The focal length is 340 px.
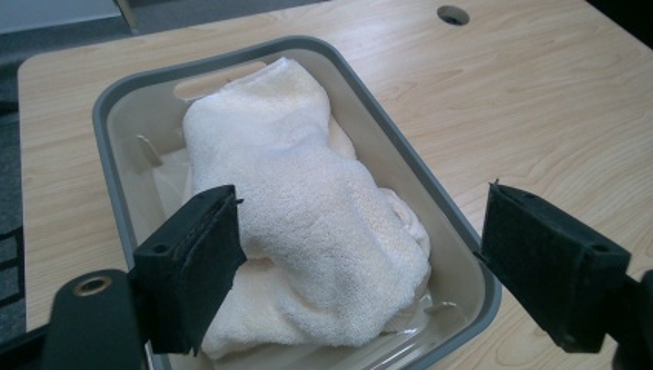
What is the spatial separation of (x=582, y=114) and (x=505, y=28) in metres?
0.169

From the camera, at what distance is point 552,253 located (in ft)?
0.234

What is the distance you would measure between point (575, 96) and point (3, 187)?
135.4cm

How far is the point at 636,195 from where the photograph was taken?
13.90 inches

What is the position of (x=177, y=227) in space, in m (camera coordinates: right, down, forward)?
(-0.033, 0.009, 0.073)

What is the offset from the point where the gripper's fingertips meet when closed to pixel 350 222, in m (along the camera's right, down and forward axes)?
(0.003, 0.013, 0.066)

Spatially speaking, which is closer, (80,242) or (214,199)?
(214,199)

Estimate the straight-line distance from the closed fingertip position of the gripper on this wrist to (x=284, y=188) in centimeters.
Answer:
7.4

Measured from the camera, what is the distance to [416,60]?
42.8 cm

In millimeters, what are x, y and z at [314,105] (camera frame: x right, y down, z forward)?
(-10, -71, 297)

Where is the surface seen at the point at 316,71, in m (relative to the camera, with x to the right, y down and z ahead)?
(-0.009, -0.105, 0.308)

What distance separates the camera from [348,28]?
1.472 ft

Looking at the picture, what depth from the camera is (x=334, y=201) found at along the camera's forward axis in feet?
0.600

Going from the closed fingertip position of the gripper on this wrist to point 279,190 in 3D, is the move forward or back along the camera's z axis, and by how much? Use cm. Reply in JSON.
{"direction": "forward", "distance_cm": 6.6}

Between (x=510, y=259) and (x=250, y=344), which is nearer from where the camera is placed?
(x=510, y=259)

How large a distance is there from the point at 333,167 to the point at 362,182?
2.1 cm

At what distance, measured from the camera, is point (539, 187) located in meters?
0.346

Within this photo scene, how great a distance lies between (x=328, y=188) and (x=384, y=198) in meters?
0.042

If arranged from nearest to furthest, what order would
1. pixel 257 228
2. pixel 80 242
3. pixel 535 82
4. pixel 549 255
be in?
pixel 549 255, pixel 257 228, pixel 80 242, pixel 535 82

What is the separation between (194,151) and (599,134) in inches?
17.63

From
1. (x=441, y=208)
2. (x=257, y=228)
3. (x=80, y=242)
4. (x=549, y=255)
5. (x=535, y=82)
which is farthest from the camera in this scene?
(x=535, y=82)

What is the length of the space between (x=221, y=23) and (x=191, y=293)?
1.447ft

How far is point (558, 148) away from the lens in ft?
1.234

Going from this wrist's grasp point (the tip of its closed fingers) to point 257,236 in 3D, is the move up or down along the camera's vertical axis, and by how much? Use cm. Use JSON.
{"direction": "down", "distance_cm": 2.0}

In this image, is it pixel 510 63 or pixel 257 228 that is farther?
pixel 510 63

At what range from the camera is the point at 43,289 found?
25.2 cm

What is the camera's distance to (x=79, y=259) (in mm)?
265
